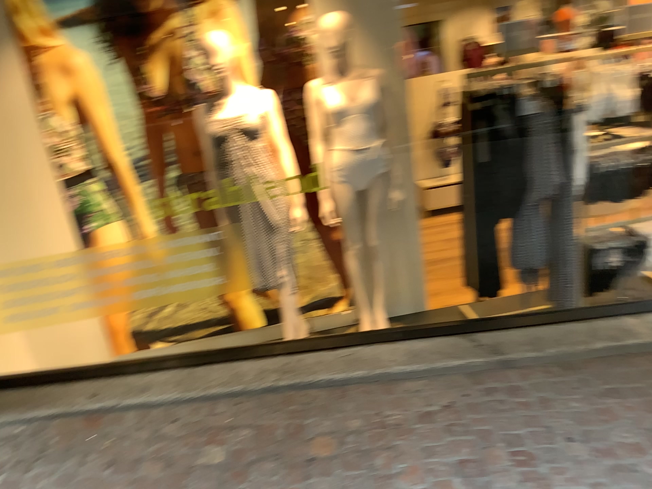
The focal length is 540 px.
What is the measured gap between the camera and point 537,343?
2.57 metres

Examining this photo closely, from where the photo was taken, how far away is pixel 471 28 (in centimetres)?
270

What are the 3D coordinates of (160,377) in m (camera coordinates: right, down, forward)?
(-0.73, 0.61, 2.47)

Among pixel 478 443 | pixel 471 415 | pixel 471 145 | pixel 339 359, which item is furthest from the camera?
pixel 471 145

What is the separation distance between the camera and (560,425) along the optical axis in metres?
2.11

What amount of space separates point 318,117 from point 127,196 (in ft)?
3.43

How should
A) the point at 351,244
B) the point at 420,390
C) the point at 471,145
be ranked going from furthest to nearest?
the point at 351,244
the point at 471,145
the point at 420,390

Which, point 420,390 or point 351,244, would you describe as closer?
point 420,390

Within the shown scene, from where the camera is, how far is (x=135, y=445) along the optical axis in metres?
2.13

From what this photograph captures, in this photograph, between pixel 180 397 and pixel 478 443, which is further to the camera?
pixel 180 397

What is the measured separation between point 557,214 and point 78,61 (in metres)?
2.67

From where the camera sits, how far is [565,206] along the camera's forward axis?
2975mm

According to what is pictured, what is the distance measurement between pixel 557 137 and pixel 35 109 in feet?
8.94

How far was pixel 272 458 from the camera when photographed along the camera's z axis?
2.02 m

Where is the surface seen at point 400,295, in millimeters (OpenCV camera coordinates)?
(655, 417, 4445)

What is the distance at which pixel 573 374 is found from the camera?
2428mm

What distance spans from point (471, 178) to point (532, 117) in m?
0.41

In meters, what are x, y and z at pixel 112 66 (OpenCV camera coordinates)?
(-1.07, -0.92, 2.79)

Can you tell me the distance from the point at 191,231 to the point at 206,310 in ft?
2.62

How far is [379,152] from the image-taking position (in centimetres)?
311

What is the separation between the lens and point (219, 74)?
2820mm

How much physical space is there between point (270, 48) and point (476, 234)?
1.48 m
